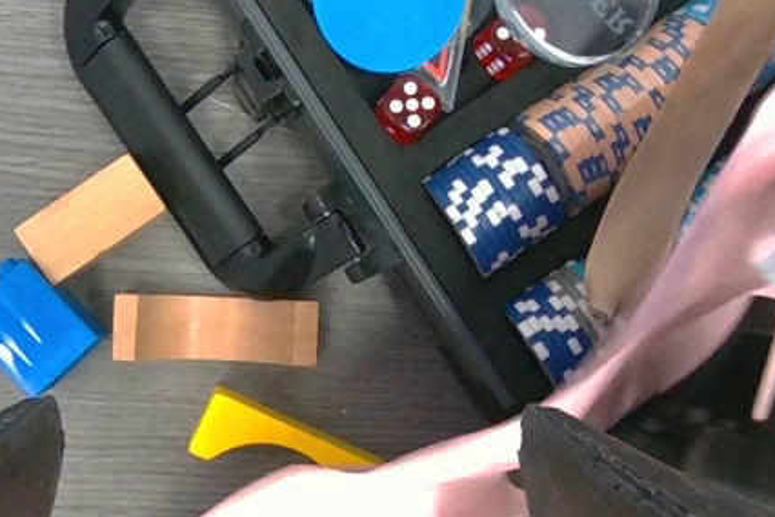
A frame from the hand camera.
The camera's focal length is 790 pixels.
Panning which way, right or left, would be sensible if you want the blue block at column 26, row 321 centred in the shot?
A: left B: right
A
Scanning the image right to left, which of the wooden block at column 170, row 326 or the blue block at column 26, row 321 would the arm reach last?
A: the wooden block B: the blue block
B
